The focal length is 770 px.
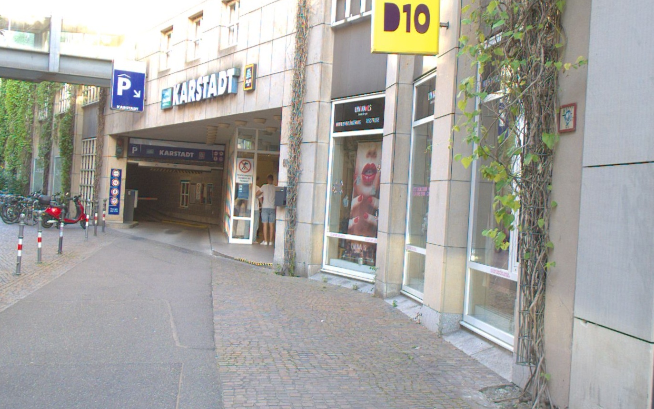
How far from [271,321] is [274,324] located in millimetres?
247

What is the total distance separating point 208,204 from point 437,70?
75.4 feet

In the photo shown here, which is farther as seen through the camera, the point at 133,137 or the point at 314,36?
the point at 133,137

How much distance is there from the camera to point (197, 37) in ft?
69.9

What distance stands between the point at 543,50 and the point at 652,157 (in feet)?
5.41

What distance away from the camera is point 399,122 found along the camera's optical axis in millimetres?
12012

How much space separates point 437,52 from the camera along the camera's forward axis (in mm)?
9312

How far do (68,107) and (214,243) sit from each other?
17259 mm

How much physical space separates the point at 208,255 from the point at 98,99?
1411 cm

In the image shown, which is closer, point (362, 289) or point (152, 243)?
point (362, 289)

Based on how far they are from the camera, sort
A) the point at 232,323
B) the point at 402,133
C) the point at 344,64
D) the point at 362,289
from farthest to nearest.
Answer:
1. the point at 344,64
2. the point at 362,289
3. the point at 402,133
4. the point at 232,323

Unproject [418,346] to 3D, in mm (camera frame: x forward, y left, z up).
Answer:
(8227, -973, -1443)

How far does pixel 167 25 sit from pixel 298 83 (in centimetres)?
917

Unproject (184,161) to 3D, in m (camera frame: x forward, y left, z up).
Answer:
(28.92, 5.39, 1.55)

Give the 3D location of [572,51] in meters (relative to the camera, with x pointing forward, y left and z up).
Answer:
(5.96, -1.89, 1.13)

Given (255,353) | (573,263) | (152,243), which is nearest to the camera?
(573,263)

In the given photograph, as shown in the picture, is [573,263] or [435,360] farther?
[435,360]

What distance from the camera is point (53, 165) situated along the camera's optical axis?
1451 inches

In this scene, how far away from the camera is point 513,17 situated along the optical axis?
20.5 ft

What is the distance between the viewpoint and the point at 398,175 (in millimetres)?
12002

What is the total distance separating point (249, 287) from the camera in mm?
12826

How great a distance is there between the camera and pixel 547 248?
6130mm

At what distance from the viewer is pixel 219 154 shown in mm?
28908
